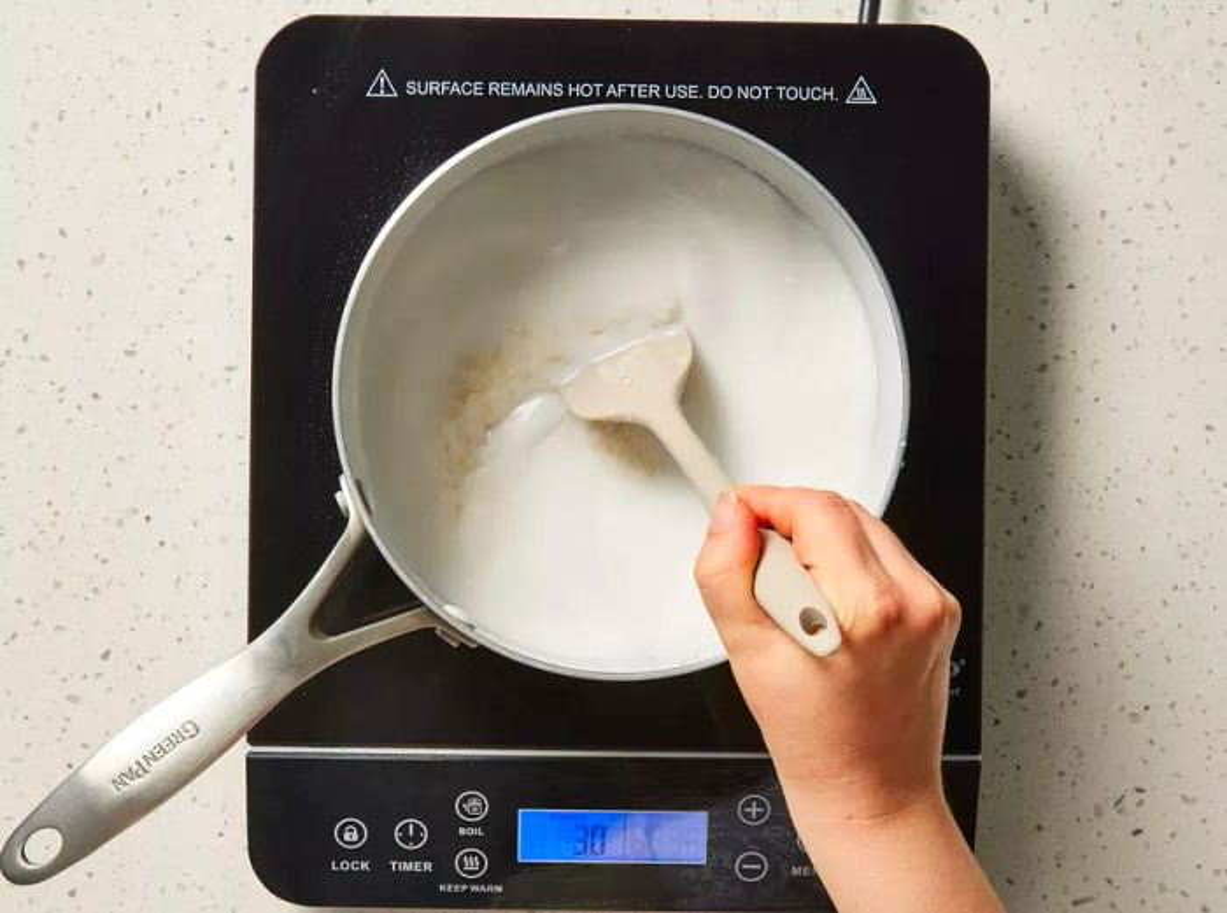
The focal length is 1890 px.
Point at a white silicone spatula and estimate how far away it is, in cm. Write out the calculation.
Location: (661, 414)
Edges: (612, 354), (836, 649)
Apparent size = sqrt((836 - 612)^2 + (649 - 354)^2) = 370 px
True size: about 14.2 cm
Distance from the camera = focal length * true size / apparent size = 1890 * 14.2 / 370 = 72.5 cm
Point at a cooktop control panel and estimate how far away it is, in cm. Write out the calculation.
Location: (537, 831)
Edges: (253, 831), (968, 831)
Apparent size = 968 - 253 = 715 px
True size: about 28.2 cm
Distance from the camera = focal length * true size / apparent size = 1890 * 28.2 / 715 = 74.5 cm
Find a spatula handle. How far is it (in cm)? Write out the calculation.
Location: (777, 551)
Edges: (659, 410), (833, 652)
Apparent size = sqrt((833 - 659)^2 + (652 - 410)^2) = 298 px
True size: about 9.7 cm
Distance from the camera = focal length * true size / apparent size = 1890 * 9.7 / 298 = 61.5 cm
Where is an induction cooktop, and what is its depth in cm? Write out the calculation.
Location: (500, 724)
Edges: (458, 906), (696, 23)
Apparent size = sqrt((696 - 458)^2 + (906 - 23)^2) = 915 px
True size: about 36.1 cm
Distance from the camera = focal length * true size / apparent size = 1890 * 36.1 / 915 = 74.6 cm
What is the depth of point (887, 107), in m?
0.75
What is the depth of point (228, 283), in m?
0.77
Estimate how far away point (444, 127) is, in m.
0.74
